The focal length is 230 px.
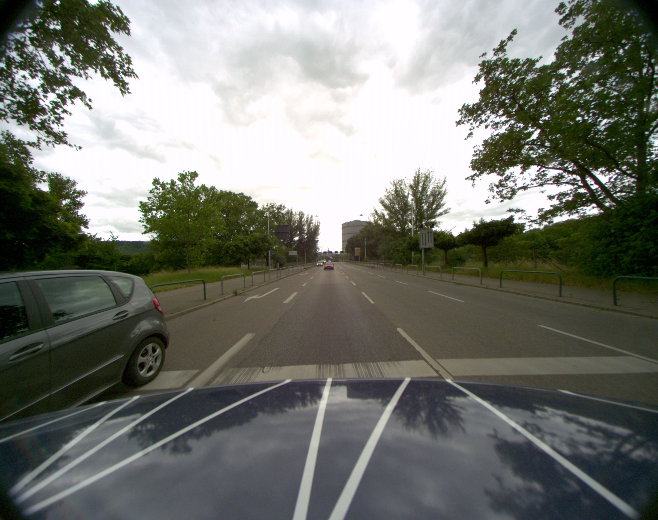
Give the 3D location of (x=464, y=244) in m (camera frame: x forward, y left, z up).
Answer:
(18.58, -10.82, 1.49)

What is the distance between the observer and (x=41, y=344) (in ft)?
6.84

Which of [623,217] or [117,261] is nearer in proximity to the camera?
[623,217]

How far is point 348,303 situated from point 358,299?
3.57 feet

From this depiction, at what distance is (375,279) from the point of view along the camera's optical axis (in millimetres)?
20864

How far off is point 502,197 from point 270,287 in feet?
58.1

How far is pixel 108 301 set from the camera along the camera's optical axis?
282 centimetres

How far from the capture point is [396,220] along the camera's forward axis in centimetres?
4424

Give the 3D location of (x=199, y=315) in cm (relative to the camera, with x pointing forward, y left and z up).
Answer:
(789, 447, -182)

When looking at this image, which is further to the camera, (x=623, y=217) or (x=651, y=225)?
(x=623, y=217)

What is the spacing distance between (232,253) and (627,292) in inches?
1149

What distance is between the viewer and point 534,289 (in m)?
11.8

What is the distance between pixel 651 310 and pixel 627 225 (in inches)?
163

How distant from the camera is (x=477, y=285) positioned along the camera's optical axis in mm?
14424

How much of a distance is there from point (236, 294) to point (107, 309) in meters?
9.12

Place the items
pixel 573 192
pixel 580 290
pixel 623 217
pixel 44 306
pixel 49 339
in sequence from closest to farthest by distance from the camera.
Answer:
1. pixel 49 339
2. pixel 44 306
3. pixel 623 217
4. pixel 580 290
5. pixel 573 192

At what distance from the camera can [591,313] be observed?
6971 millimetres

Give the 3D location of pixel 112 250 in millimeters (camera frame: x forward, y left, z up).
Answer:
(48636, 45887, 2612)

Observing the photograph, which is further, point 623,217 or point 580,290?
point 580,290

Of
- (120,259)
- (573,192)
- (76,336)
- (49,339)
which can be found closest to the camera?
(49,339)

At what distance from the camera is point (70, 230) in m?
8.10

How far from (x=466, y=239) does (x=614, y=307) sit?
1195cm

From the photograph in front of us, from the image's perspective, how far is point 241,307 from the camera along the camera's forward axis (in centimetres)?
907
